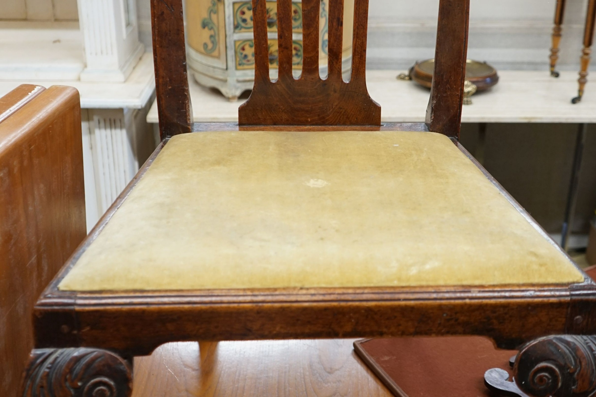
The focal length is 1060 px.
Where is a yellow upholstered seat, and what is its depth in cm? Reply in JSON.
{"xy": [317, 219], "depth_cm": 112.0}
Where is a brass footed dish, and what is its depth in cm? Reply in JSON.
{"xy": [471, 75], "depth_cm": 229.1}
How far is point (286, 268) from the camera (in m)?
1.037
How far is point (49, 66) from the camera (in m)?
2.091
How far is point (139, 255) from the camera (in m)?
1.045
